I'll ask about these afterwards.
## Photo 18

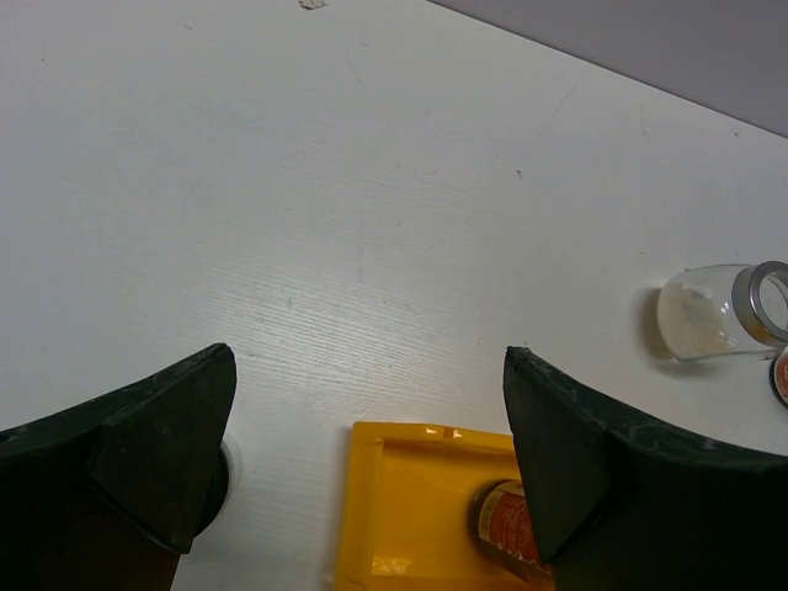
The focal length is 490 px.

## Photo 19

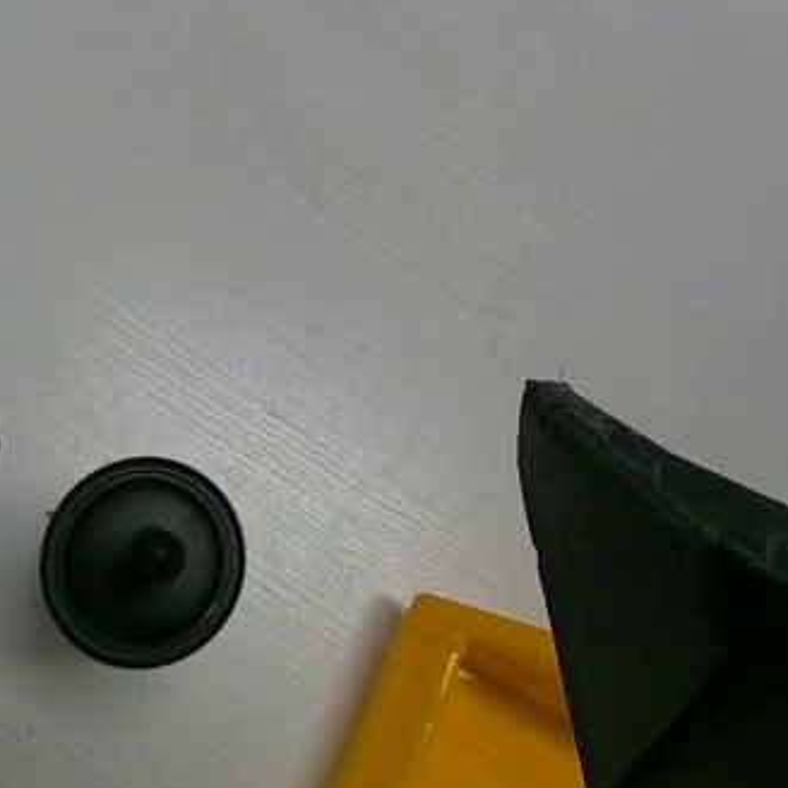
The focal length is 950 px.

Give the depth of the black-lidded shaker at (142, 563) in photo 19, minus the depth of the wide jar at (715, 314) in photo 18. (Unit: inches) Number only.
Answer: -4.8
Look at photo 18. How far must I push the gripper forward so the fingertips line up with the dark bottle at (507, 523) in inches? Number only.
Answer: 0.2
